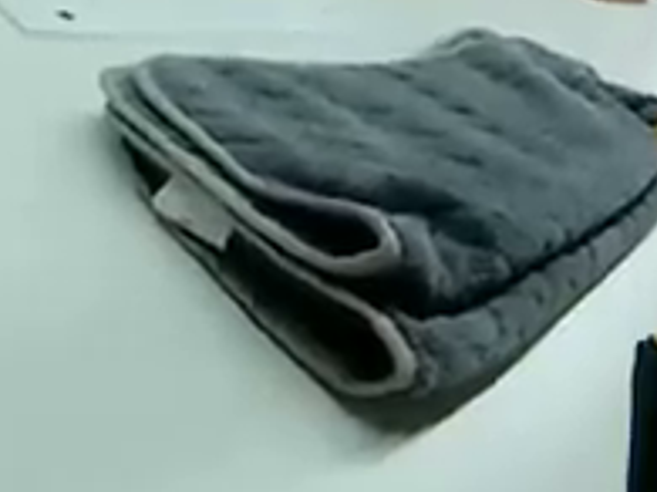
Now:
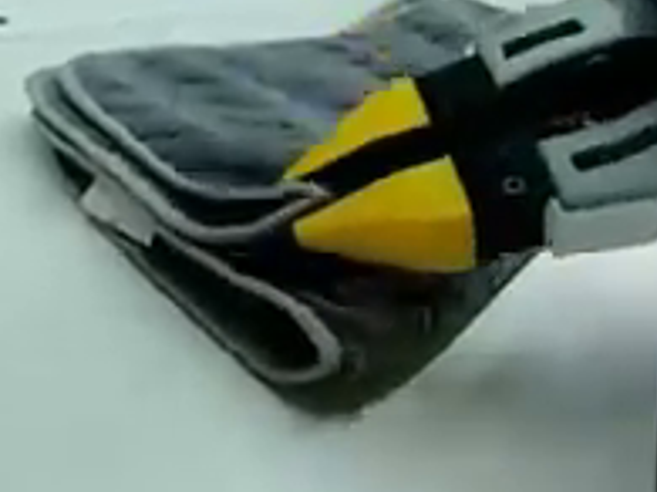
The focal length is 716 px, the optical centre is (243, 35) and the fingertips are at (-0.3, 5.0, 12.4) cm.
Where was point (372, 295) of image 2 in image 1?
[445, 312]
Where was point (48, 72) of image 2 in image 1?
[123, 70]
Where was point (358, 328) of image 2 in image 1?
[433, 343]
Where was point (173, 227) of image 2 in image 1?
[256, 230]
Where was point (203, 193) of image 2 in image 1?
[283, 201]
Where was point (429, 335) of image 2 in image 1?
[497, 353]
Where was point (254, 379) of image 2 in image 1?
[321, 389]
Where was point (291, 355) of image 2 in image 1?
[364, 367]
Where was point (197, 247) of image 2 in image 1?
[278, 252]
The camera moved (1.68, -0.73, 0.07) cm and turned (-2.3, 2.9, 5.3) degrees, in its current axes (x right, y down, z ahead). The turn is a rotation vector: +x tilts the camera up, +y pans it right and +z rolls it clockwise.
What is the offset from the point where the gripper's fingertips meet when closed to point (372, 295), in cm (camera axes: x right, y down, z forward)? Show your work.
Same point in image 1: (445, 312)
Lens distortion: too large to triangulate
Depth: about 19.6 cm
Right of the camera: about 3.7 cm
Down from the camera: about 7.6 cm
From the fingertips = (right, down, depth) - fingertips = (3.7, 7.6, 19.6) - (-0.3, 5.0, 12.4) = (4.0, 2.6, 7.2) cm
If I closed now, would that point be between the fingertips? no
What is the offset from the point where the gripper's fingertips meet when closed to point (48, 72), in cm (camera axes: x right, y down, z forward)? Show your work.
Same point in image 1: (123, 70)
Lens distortion: too large to triangulate
Depth: about 27.5 cm
Right of the camera: about -7.7 cm
Down from the camera: about 1.5 cm
From the fingertips = (right, down, depth) - fingertips = (-7.7, 1.5, 27.5) - (-0.3, 5.0, 12.4) = (-7.4, -3.5, 15.1) cm
If I closed now, would that point be between the fingertips? no
